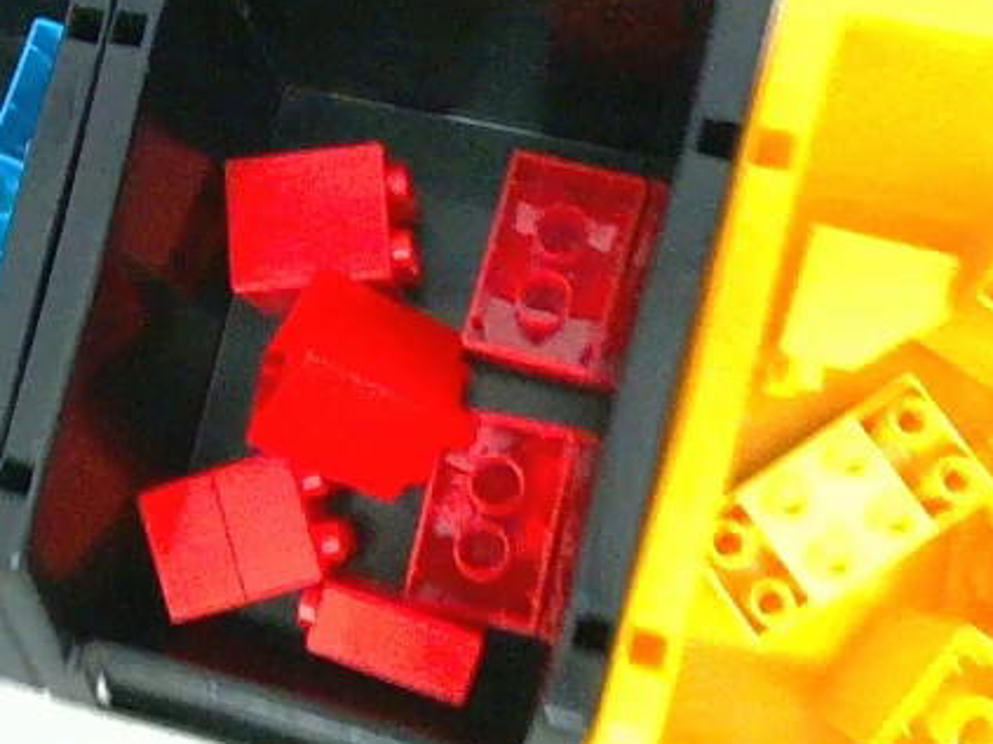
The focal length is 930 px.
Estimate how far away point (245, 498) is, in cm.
21.5
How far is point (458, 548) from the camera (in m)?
0.218
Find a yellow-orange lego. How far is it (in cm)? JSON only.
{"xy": [926, 233], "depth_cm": 21.2}
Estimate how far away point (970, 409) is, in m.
0.216
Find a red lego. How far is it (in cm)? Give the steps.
Pixel: (315, 210)
Edge pixels: (229, 237), (413, 219)
Span in the image = √((413 - 229)² + (237 - 219)²) = 185 px
Real span ≈ 4.6 cm
Distance from the camera = focal length × real span / span in the image = 930 × 4.6 / 185 = 23.1 cm
